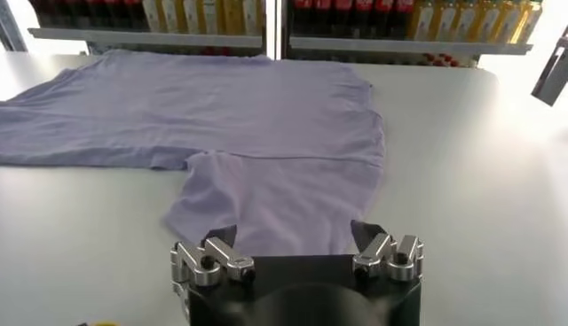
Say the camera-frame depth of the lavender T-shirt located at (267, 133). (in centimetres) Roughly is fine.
39
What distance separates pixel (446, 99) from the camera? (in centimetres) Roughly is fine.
50
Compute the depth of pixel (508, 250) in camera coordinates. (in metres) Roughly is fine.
0.25
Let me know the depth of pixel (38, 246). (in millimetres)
246
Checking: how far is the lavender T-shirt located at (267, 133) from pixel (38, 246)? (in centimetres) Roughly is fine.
26
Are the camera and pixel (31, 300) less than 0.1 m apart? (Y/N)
N.
